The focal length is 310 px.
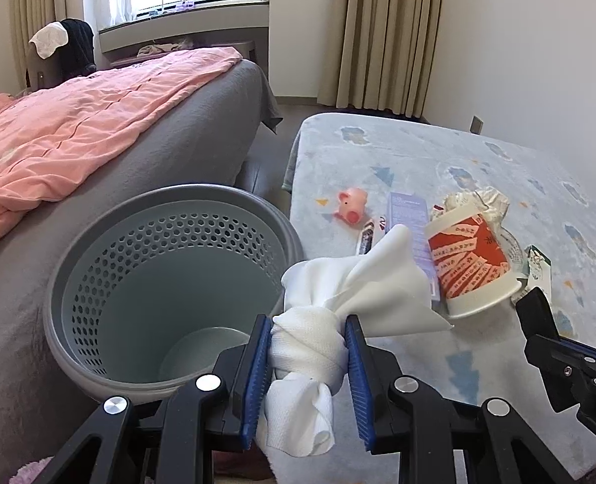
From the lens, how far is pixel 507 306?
253 mm

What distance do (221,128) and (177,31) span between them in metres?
1.816

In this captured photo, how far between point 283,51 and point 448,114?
1117 mm

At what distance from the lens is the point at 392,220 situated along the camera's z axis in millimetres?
295

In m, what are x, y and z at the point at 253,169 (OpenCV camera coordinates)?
(-0.199, -0.324, 1.346)

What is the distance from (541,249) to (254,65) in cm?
110.7

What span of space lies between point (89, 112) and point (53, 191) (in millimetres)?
275

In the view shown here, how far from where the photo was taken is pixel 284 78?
6.182 feet

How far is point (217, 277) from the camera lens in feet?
1.395

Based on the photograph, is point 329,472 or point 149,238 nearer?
point 329,472

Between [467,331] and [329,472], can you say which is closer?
[329,472]

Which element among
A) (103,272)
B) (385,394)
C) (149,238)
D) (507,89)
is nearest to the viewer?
(385,394)

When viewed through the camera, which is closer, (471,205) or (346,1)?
(471,205)

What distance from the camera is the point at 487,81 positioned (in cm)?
105.6

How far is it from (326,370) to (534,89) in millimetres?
1246

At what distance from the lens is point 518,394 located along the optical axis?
0.183 meters

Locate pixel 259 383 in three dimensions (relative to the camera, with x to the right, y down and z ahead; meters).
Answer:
(-0.012, 0.042, 0.085)

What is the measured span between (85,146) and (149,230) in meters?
0.199

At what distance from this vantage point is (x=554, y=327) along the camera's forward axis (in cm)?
12.8

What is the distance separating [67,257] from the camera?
0.856ft

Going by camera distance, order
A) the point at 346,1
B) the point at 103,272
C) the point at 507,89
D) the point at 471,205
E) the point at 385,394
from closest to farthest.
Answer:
the point at 385,394, the point at 471,205, the point at 103,272, the point at 507,89, the point at 346,1

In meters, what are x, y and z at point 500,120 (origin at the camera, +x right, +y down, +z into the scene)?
(0.847, -0.528, 1.017)

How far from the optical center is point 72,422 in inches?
8.03
